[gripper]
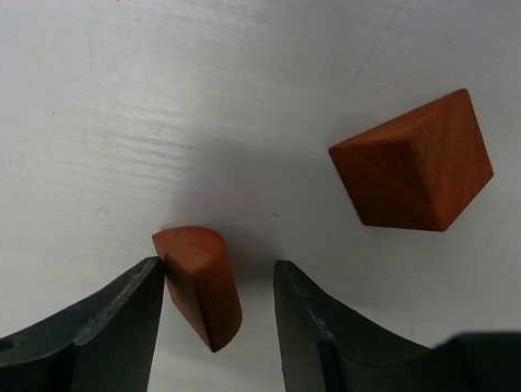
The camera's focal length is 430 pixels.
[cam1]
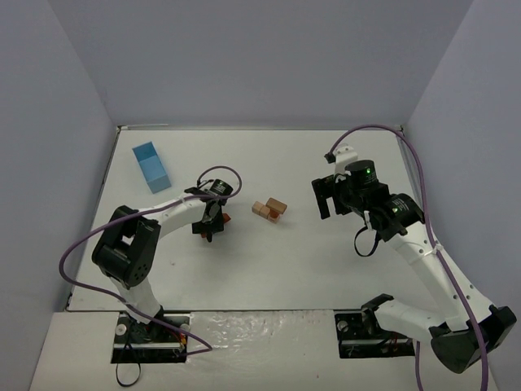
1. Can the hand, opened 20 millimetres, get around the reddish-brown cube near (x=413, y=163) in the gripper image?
no
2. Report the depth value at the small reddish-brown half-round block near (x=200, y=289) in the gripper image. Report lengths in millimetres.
Its depth is about 128 millimetres.
